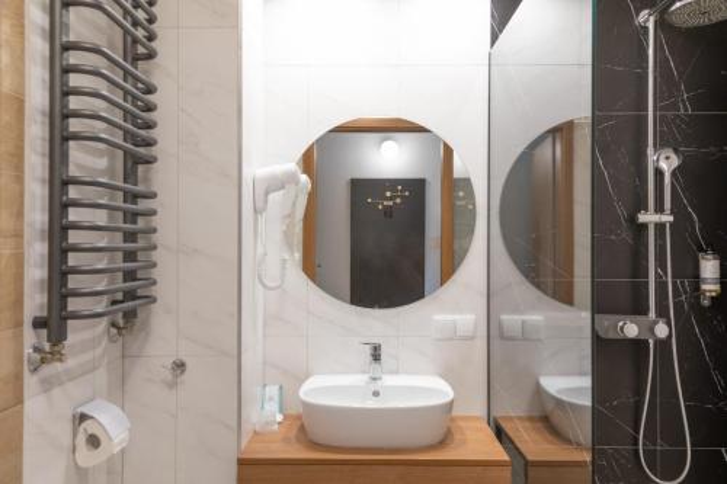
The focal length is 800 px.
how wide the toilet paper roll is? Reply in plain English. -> The width of the toilet paper roll is 0.3 feet.
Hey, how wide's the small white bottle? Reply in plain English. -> The true width of the small white bottle is 0.2 feet.
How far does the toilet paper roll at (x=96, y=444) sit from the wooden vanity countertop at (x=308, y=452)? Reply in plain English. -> As the crow flies, the wooden vanity countertop at (x=308, y=452) to the toilet paper roll at (x=96, y=444) is 1.9 feet.
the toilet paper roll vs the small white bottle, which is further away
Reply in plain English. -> Ranking the toilet paper roll and the small white bottle by depth, the farther comes out as the small white bottle.
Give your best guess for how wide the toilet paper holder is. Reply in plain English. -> For the toilet paper holder, the width is 0.4 feet.
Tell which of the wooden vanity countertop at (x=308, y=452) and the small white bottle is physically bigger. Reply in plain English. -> Size-wise, of the small white bottle and the wooden vanity countertop at (x=308, y=452), the bigger one is the wooden vanity countertop.
